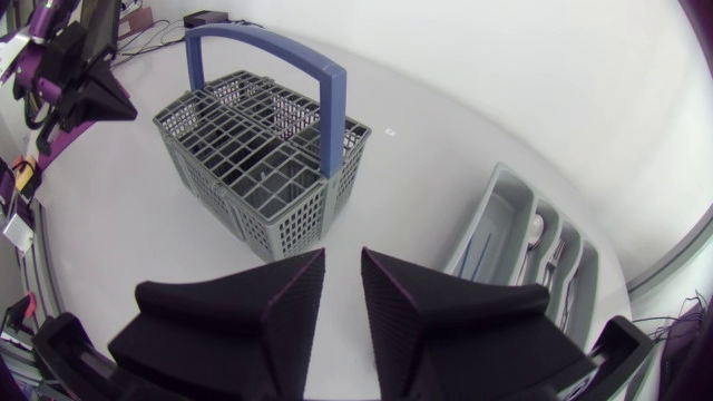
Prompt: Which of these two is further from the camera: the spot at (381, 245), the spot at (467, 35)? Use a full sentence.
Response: Of the spot at (381, 245) and the spot at (467, 35), the one with the larger depth is the spot at (467, 35).

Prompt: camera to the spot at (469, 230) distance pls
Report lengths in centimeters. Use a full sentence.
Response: From where the picture was taken, the spot at (469, 230) is about 27.8 centimetres away.

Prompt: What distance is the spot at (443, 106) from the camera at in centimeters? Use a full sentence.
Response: As far as I can tell, the spot at (443, 106) is 56.0 centimetres from the camera.

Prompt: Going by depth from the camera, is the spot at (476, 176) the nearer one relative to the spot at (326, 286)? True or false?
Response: False.

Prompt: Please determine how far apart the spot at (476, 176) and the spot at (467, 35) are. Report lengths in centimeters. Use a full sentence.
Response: The spot at (467, 35) lies at a distance from the spot at (476, 176) of about 35.5 centimetres.

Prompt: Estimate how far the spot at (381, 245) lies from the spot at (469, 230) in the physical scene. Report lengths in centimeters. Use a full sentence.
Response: The segment joining the spot at (469, 230) and the spot at (381, 245) has a length of 11.1 centimetres.

